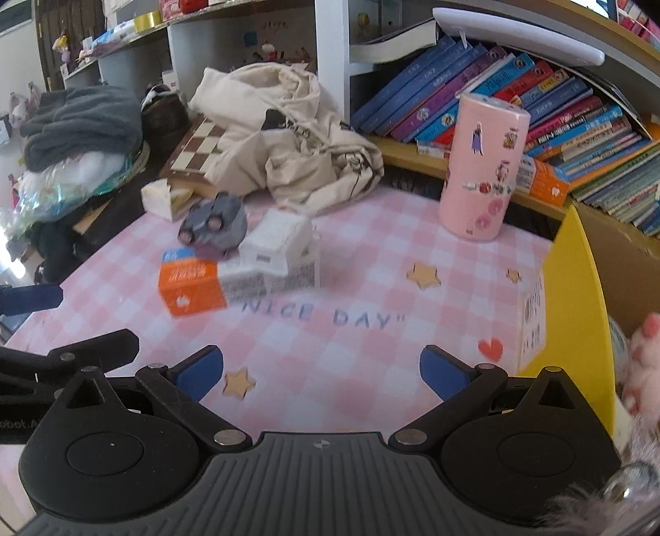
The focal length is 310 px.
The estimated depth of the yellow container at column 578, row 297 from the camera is 14.5 cm.
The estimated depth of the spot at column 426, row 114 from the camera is 41.1 cm.
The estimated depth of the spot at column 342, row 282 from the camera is 29.9 cm.
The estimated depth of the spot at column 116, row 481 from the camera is 3.7 cm.
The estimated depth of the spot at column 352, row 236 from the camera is 35.0 cm.
